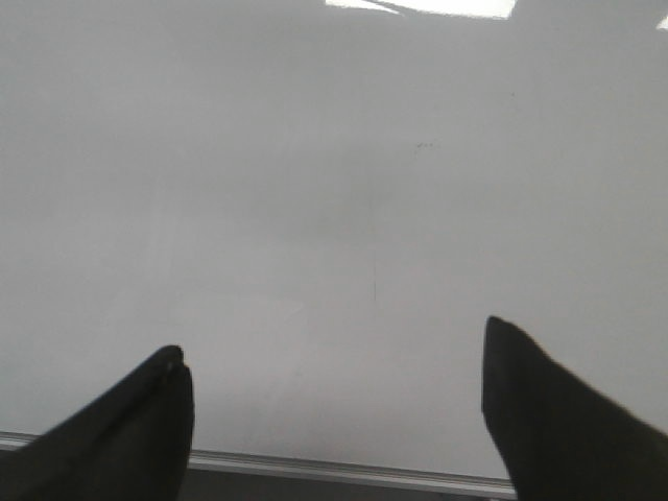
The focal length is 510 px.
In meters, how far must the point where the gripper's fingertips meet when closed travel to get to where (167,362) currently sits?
0.039

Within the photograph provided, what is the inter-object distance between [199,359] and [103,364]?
0.070 meters

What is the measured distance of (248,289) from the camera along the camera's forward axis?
1.110ft

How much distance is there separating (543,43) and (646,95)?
6.3 cm

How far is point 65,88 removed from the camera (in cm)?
29.6

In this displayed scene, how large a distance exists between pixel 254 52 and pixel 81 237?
0.163 metres

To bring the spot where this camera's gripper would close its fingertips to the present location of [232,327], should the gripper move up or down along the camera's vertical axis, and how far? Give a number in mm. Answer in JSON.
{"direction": "down", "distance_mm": 28}

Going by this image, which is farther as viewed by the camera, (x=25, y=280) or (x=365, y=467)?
(x=365, y=467)

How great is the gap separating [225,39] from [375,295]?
0.177 meters

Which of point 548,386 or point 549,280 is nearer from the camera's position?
point 548,386

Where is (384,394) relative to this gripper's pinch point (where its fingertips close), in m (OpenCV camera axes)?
(0.035, 0.077, 0.245)

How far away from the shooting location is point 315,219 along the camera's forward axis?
0.316 meters

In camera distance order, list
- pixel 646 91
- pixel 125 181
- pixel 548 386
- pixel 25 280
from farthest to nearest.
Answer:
pixel 25 280 > pixel 125 181 > pixel 646 91 > pixel 548 386

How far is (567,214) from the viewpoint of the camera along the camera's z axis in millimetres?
302

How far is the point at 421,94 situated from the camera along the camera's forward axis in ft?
0.927

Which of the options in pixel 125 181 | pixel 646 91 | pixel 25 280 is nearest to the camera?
pixel 646 91

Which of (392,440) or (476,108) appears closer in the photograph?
(476,108)

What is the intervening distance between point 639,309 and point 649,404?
0.077 m

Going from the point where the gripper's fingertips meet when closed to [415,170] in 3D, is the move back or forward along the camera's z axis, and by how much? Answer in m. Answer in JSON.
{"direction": "forward", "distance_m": 0.183}

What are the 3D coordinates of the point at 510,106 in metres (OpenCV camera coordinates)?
(0.098, -0.072, 0.282)

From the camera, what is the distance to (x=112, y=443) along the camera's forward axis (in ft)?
0.259

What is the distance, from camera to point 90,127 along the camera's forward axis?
0.304 meters

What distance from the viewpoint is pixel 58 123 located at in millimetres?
305

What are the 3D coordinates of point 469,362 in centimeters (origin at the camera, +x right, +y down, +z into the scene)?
(9.3, 8.3, 34.6)

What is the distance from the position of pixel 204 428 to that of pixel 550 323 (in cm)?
25.7

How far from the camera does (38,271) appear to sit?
0.344 metres

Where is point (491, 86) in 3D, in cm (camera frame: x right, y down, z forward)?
(8.6, -8.2, 27.8)
